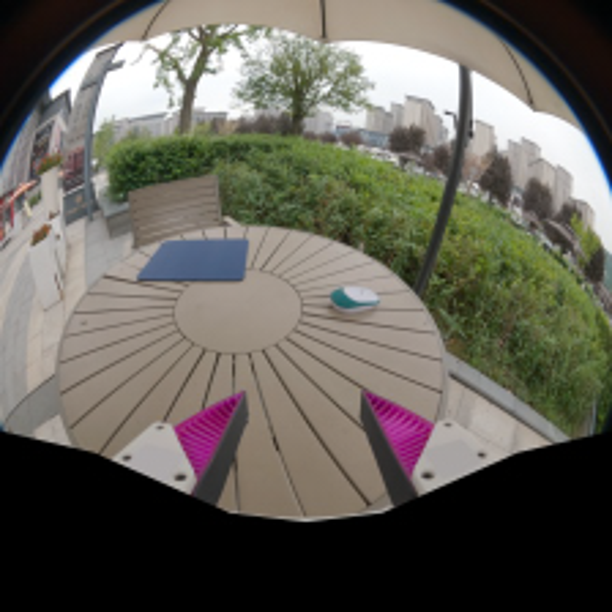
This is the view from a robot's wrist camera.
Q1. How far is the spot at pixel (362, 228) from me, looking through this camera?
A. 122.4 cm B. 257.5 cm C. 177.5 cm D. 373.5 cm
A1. C

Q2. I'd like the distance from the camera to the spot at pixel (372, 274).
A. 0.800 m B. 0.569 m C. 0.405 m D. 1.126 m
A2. B

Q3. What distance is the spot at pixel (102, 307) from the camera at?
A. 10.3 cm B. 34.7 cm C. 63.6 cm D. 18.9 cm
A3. B

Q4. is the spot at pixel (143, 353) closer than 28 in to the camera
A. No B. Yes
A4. B

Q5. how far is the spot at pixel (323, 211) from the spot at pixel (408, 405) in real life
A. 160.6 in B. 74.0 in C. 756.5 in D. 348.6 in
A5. B

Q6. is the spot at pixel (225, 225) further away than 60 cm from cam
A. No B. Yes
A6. B

